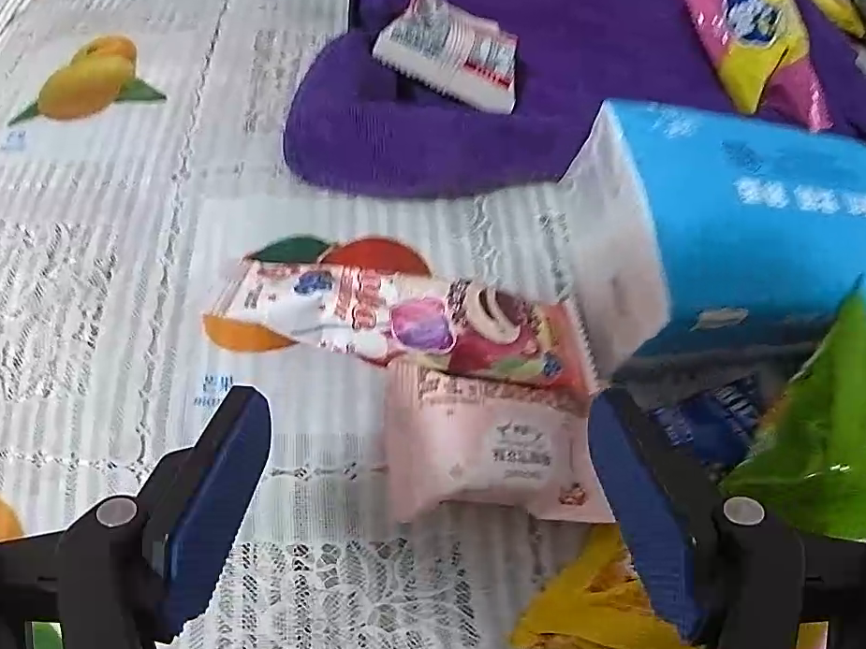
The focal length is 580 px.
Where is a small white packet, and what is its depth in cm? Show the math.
Location: (436, 44)
Edge pixels: (401, 13), (514, 98)
Size in pixels = √((514 - 401)² + (98 - 13)²) = 141 px
Real size ≈ 6.4 cm
Distance from the camera = focal length · real size / size in pixels = 580 · 6.4 / 141 = 26.3 cm
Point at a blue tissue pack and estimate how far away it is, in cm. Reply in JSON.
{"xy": [717, 234], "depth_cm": 16.1}
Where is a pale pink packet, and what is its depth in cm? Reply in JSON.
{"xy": [462, 440], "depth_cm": 15.6}
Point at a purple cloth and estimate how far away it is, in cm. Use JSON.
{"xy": [592, 2], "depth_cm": 32.7}
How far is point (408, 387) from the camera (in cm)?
17.2
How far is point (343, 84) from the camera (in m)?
0.209
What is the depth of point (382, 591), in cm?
14.6
